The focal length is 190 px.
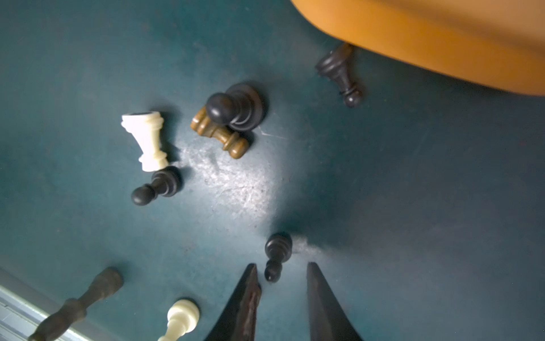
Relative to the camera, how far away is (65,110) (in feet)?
0.39

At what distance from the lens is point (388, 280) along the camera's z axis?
0.371 ft

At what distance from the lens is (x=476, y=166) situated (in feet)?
0.30

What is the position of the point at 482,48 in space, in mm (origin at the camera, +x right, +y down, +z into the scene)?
(81, -44, 74)

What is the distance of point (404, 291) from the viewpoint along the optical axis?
113 millimetres

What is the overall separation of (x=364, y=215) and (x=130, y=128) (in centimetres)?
13.0

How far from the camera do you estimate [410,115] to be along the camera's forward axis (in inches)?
3.60

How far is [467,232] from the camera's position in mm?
100

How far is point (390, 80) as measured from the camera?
0.09 meters

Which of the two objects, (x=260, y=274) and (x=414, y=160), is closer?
(x=414, y=160)

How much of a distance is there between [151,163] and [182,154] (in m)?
0.02

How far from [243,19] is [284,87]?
0.117ft

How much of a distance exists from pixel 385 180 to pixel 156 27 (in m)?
0.14

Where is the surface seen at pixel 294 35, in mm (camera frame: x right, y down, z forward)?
(9, -59, 90)

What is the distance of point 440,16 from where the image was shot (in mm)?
76

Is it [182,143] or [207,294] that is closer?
[182,143]

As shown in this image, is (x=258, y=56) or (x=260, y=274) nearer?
(x=258, y=56)

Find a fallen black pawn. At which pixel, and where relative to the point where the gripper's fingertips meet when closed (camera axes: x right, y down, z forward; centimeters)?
(277,253), offset (0.1, -0.5, 1.3)
